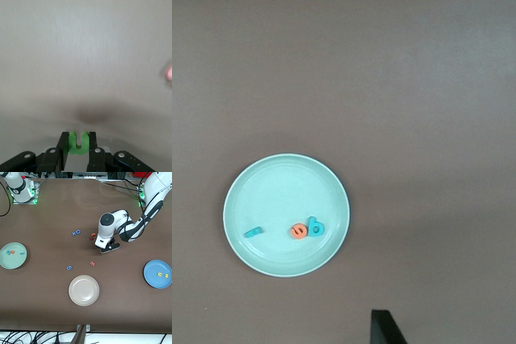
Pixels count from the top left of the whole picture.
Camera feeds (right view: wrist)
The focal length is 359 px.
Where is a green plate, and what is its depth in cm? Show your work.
Location: (273, 196)
Edge pixels: (223, 215), (350, 215)
Size in the image = 350 - 223 = 127 px
True size ~ 20.0 cm
Depth = focal length * true size / size in the image = 359 * 20.0 / 127 = 56.5 cm
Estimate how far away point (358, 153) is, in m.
0.581
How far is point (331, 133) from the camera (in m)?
0.572
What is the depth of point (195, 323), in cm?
60.2
